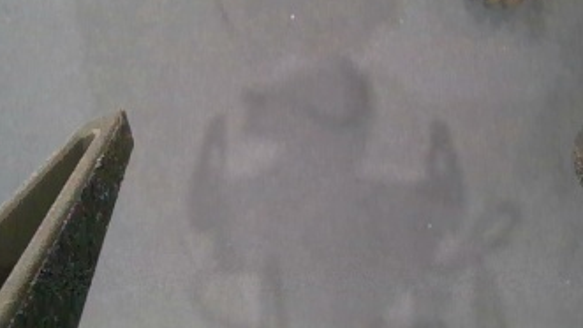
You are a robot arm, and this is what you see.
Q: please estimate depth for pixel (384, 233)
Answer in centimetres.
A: It's roughly 28.8 cm from the lens.
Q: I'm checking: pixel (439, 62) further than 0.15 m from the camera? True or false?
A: True.
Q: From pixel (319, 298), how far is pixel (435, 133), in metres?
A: It's about 0.103 m.
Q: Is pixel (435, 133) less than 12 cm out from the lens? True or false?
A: False.
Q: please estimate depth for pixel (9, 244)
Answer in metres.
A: 0.088 m from the camera.
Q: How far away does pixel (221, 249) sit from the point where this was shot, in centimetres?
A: Its depth is about 29.2 cm.
